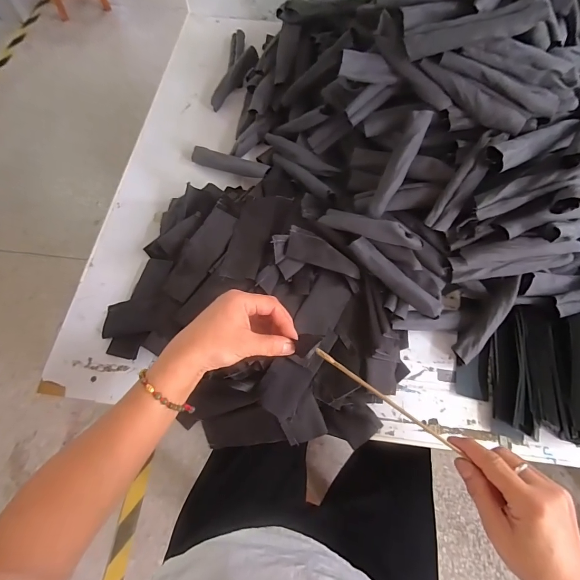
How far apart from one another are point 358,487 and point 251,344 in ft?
1.31

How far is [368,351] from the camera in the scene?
454mm

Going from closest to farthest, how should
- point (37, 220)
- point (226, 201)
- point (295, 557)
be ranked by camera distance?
point (295, 557) < point (226, 201) < point (37, 220)

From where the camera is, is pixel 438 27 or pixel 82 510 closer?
pixel 82 510

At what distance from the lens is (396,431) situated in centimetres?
45.5

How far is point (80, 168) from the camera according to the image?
1.58 metres

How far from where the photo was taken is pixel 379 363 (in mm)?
458

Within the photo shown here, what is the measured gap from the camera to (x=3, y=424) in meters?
1.20

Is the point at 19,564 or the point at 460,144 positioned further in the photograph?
the point at 460,144

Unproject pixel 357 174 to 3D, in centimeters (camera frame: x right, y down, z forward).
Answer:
(10.4, -17.7, 52.9)

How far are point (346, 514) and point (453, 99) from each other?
2.066 ft

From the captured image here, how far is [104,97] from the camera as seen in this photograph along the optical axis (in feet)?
5.15

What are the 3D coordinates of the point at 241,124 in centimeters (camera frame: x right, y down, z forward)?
(-9.3, -31.6, 65.7)

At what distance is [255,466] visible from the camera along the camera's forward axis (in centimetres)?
50.3

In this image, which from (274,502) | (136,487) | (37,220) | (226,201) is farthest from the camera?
(37,220)

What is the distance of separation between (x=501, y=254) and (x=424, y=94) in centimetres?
23.3

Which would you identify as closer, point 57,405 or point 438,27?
point 438,27

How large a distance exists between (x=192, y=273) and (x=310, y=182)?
9.09 inches

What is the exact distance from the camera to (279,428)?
45.5 centimetres

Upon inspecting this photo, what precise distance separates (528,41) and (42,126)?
1.79 meters

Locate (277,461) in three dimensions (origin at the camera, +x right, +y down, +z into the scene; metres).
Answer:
(-0.018, 0.249, 0.501)

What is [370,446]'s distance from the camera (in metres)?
0.61

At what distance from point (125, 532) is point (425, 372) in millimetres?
1096
